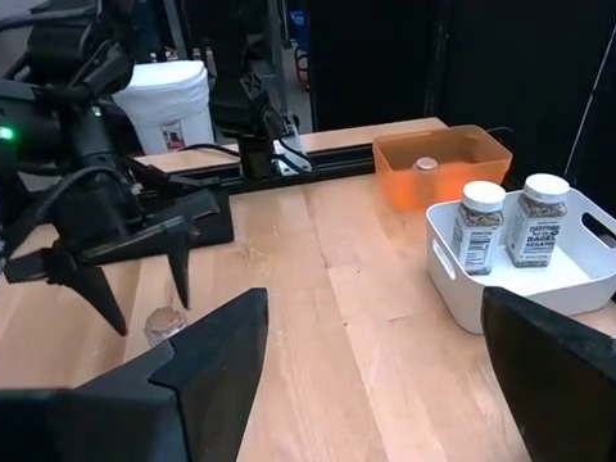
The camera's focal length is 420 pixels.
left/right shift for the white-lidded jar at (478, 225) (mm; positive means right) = 144
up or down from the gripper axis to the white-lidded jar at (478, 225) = down
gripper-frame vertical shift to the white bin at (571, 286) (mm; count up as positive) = -139
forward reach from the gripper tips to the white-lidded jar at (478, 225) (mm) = 331
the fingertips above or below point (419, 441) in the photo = above
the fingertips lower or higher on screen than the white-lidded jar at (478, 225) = lower
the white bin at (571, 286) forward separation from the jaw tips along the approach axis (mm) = 271
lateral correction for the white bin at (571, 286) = right
